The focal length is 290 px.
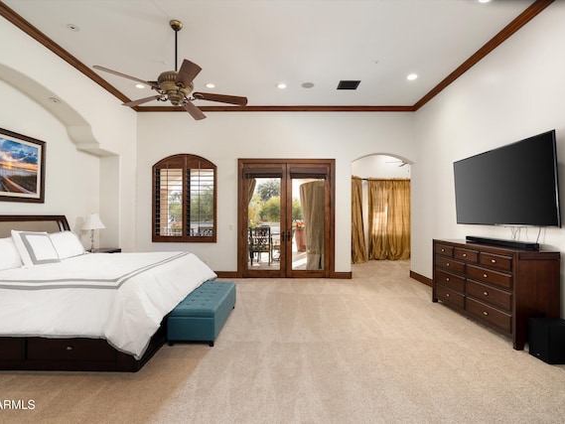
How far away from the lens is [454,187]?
4458 mm

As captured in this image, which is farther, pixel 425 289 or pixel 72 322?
pixel 425 289

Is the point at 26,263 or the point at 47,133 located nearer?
the point at 26,263

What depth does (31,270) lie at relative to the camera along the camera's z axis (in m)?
2.83

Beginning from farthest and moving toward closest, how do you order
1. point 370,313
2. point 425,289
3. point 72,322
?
point 425,289, point 370,313, point 72,322

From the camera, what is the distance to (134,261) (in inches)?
133

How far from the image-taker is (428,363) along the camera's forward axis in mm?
2523

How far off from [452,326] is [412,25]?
3.57 meters

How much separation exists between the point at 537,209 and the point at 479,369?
5.62 feet

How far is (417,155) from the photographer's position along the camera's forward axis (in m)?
5.81

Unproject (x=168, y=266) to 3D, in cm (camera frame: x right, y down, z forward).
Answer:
(-128, 61, 319)

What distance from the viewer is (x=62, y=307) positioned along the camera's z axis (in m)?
2.34

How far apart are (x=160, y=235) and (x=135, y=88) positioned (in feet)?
9.31

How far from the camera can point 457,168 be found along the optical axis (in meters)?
4.13

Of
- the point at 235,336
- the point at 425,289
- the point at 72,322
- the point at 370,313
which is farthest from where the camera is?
the point at 425,289

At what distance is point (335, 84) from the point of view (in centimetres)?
488

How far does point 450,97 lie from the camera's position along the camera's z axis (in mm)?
4666

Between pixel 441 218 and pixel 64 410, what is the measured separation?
5.28 m

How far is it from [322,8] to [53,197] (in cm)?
456

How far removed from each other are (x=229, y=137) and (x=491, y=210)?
4665 millimetres

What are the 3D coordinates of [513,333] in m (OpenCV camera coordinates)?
(2.26, 1.18, 2.80)

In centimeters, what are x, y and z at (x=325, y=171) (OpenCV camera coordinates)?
(89, -85, 596)

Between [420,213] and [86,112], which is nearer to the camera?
[86,112]
